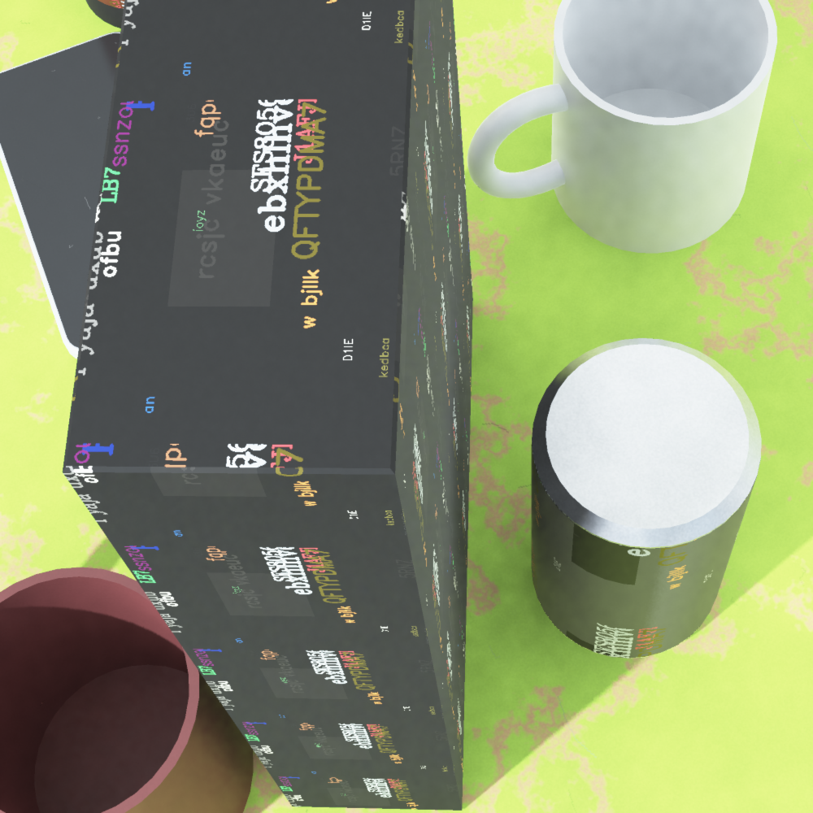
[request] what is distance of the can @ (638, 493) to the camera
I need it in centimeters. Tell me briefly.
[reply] The can @ (638, 493) sits about 46.2cm away.
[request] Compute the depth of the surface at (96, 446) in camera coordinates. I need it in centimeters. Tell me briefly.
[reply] 28.2cm from the camera.
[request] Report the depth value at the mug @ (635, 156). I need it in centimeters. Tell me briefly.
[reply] 57.5cm, roughly.
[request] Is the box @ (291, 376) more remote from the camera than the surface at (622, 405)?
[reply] no
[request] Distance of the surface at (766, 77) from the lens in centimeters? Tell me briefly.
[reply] It's about 56.2cm away.
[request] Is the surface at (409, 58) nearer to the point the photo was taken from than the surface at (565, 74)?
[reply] yes
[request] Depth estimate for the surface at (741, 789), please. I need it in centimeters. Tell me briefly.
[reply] The camera is 54.6cm from the surface at (741, 789).
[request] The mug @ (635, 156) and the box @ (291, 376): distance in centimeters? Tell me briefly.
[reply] Roughly 31.7cm in a straight line.
